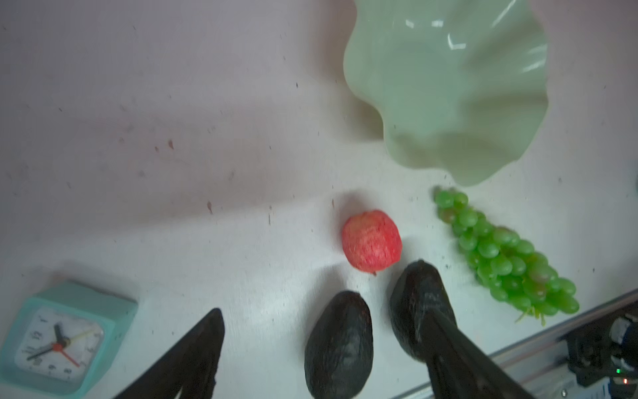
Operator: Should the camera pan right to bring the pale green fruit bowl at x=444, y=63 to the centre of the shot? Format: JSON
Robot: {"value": "yes"}
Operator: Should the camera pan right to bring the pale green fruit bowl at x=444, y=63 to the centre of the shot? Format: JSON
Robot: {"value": "yes"}
